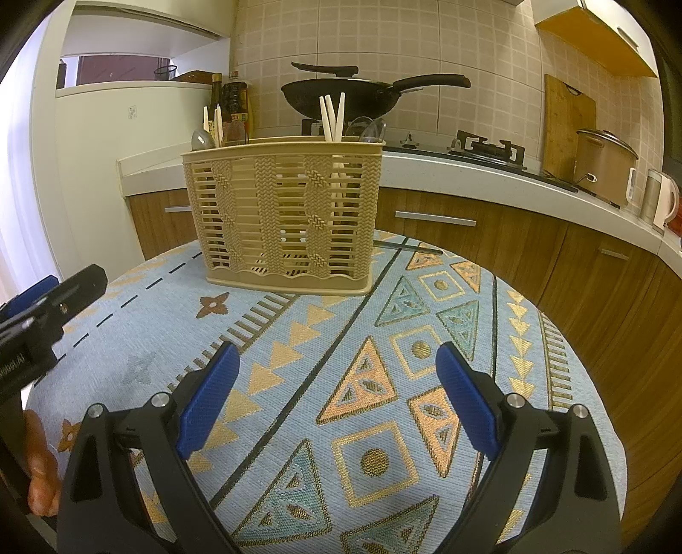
I want the one farther from the camera, point (493, 408) or point (351, 453).
Point (351, 453).
I want to know how far point (333, 79) is from the camera.
About 444 millimetres.
Depth to point (562, 321), please.
Looks like 490 millimetres.
Which is the far one, point (279, 318) or point (156, 141)?
Point (156, 141) is farther.
Could you check if point (392, 67) is closer to the camera than 300 millimetres?
no
Can you measure point (351, 453) to point (562, 321)?
Estimated: 675 millimetres.
